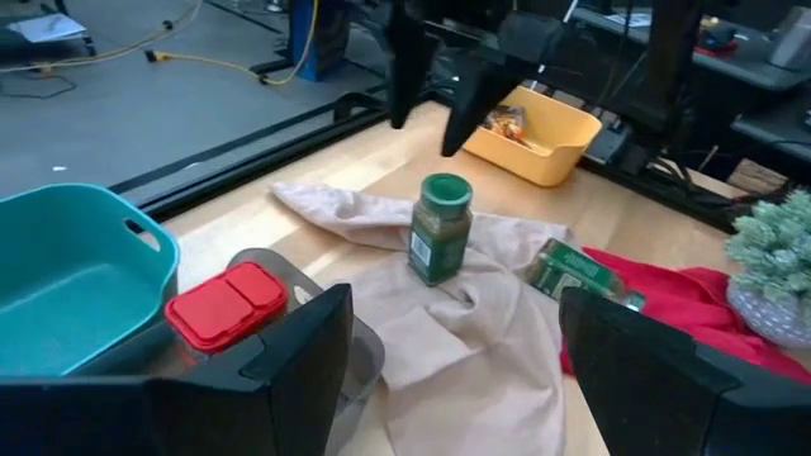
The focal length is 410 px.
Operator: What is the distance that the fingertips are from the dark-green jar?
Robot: Around 24.9 centimeters
